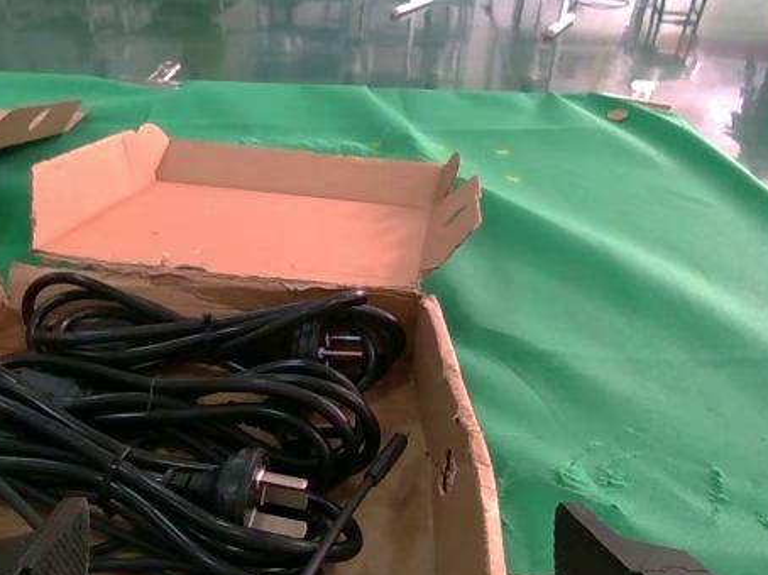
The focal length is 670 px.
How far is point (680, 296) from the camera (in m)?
0.409
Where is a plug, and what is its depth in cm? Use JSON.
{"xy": [239, 487], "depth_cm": 24.8}
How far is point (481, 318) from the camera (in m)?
0.392
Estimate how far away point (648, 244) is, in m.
0.460
